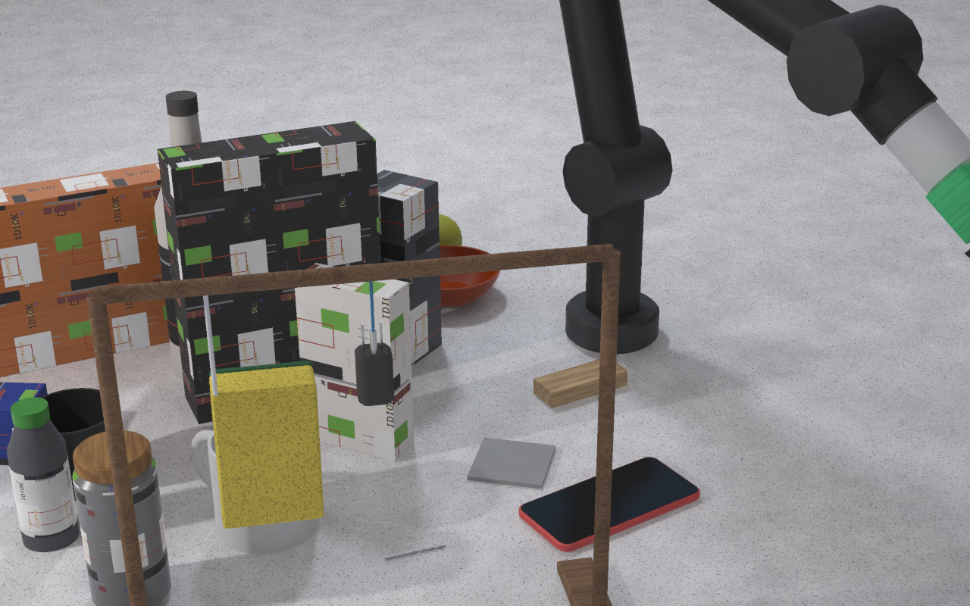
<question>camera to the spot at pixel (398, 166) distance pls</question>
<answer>It's roughly 207 cm from the lens.</answer>
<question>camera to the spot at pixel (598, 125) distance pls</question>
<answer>It's roughly 147 cm from the lens.</answer>
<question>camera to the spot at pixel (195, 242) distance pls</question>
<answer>It's roughly 135 cm from the lens.</answer>
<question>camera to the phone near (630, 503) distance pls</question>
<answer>It's roughly 128 cm from the lens.</answer>
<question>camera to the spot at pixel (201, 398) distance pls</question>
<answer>It's roughly 141 cm from the lens.</answer>
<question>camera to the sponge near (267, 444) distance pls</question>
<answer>It's roughly 101 cm from the lens.</answer>
